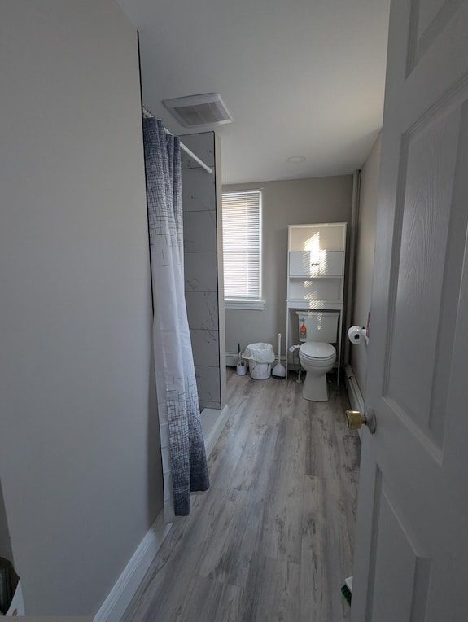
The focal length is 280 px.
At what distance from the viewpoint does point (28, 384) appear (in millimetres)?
780

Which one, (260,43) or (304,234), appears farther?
(304,234)

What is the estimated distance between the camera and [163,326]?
1333mm

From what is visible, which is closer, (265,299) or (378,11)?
(378,11)

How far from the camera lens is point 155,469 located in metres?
1.42

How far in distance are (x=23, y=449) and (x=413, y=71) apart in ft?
4.21

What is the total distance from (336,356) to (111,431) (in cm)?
262

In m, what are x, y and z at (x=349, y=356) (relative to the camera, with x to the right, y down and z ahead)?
(1.33, 0.53, 3.25)

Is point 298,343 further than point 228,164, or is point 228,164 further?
point 298,343

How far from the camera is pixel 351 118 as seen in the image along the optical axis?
1866 mm

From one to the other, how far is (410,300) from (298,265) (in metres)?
2.61

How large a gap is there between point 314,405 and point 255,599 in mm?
1725

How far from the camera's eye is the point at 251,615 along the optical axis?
1.16 m

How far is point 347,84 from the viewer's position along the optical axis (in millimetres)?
1528

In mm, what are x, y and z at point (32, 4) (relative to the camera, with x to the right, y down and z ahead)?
(-531, -808, 752)

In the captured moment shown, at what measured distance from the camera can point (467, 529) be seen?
0.40 m

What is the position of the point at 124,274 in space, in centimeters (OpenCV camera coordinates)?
(-43, -14, 114)

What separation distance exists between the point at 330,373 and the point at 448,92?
3.22 meters

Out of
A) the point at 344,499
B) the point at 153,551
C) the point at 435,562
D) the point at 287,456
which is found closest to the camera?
the point at 435,562

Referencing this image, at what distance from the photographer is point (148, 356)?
1.31 metres

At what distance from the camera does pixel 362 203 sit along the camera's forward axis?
277cm

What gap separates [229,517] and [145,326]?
1.18 m

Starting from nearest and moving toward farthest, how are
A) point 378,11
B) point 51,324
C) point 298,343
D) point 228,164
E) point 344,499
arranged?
point 51,324, point 378,11, point 344,499, point 228,164, point 298,343
